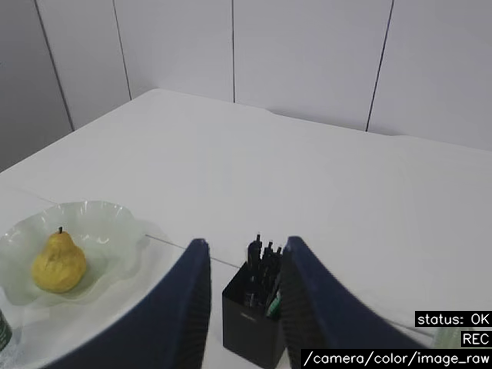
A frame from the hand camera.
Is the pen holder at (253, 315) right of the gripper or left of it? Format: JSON {"value": "right"}
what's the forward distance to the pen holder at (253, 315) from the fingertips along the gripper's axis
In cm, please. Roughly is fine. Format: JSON {"value_cm": 22}
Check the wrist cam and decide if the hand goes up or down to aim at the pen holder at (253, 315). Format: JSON {"value": "down"}
